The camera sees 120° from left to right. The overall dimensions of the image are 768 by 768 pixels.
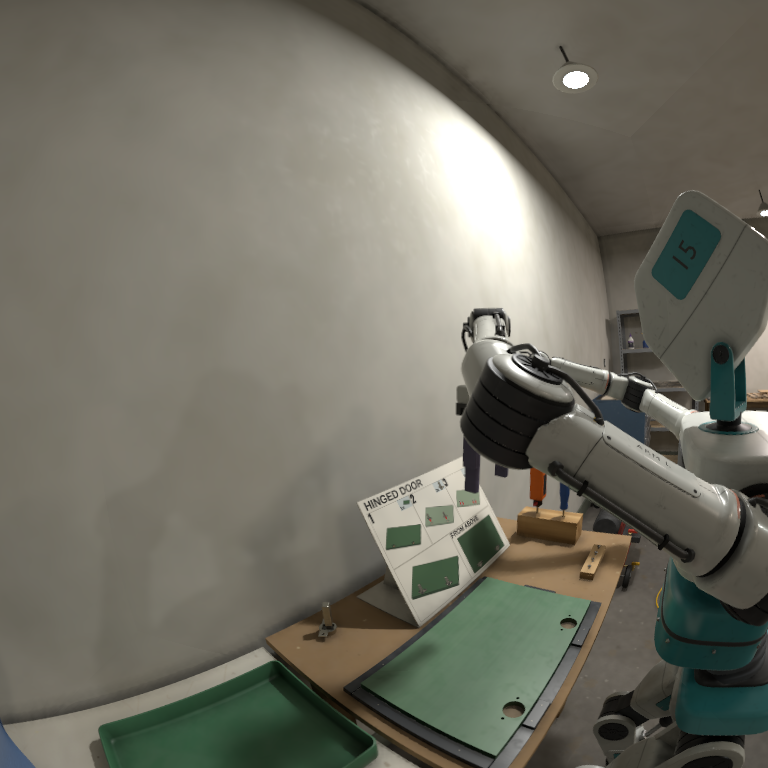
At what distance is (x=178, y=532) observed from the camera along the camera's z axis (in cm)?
53.1

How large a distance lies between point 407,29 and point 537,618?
203.2cm

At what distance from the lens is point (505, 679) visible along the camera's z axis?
0.44 metres

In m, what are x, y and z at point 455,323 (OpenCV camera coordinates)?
(0.234, -0.198, 1.167)

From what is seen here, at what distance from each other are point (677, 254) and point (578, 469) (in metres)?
0.40

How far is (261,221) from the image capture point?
0.67m

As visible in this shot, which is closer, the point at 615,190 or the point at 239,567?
the point at 239,567

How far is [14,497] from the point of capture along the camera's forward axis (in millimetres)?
328

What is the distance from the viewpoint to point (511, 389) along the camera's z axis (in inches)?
10.45

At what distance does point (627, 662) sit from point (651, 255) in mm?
1685

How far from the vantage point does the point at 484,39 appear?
3.495 feet

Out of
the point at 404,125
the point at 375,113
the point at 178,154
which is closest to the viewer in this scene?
the point at 178,154

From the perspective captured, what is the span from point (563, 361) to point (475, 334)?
541 mm

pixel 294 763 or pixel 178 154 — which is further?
pixel 178 154

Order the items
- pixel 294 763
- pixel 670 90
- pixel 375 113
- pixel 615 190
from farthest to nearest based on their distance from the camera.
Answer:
1. pixel 615 190
2. pixel 670 90
3. pixel 375 113
4. pixel 294 763

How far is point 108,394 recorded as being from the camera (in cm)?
46.1

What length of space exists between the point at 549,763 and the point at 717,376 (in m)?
1.34

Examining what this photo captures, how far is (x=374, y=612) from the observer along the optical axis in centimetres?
70.4

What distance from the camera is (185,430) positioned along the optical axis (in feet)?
1.83

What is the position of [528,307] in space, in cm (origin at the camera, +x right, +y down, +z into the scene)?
(70.9, -37.5, 167.0)

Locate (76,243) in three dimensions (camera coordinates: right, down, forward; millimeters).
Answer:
(-493, -225, 408)

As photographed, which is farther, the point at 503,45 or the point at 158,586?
the point at 503,45

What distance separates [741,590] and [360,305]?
86.2 cm
